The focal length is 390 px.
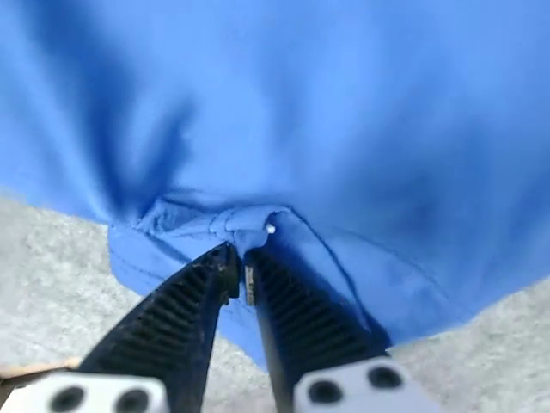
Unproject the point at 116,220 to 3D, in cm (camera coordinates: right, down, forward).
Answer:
(-5.2, 0.6, 13.3)

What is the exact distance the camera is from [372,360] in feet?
0.27

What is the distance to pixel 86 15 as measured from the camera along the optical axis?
106 mm

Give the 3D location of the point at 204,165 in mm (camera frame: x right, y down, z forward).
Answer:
(-21, -11, 124)

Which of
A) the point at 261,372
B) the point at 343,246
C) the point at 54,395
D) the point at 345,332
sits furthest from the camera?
the point at 261,372

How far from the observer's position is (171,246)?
0.14m

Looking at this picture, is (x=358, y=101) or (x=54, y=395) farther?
(x=358, y=101)

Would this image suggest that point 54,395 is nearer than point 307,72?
Yes

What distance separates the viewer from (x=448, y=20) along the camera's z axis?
3.76 inches

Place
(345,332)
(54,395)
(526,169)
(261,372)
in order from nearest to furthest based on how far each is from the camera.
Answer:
(54,395) → (345,332) → (526,169) → (261,372)

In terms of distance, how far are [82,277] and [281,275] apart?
0.11 m

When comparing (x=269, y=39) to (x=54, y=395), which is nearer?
(x=54, y=395)

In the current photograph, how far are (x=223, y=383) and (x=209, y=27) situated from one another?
7.12 inches

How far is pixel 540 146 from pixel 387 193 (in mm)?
43

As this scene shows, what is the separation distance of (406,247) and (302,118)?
5.6cm

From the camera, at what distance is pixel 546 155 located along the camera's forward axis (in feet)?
0.36

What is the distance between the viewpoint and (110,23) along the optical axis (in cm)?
10.7

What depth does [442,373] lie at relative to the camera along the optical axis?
0.18 m

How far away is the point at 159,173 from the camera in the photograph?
0.13 metres

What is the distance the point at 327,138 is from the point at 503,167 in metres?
0.05

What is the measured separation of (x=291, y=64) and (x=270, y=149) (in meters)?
0.03

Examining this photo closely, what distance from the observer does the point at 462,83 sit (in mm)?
104

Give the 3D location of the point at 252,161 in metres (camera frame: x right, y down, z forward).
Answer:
(-0.006, -0.013, 0.121)
